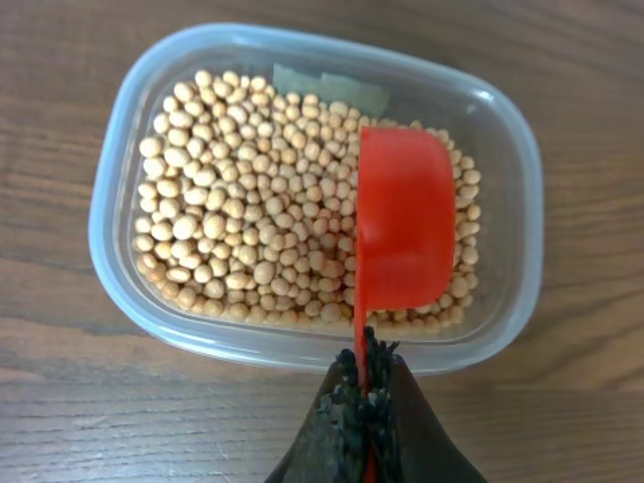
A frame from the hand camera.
* **depth reading for the spot at (144, 196):** 15.4 cm.
* **the spot at (325, 197) range from camera:** 17.5 cm.
* **the spot at (624, 61) to the spot at (325, 197) dist:** 24.8 cm.
* **depth offset the spot at (624, 61) relative to the spot at (513, 423):** 5.2 cm.
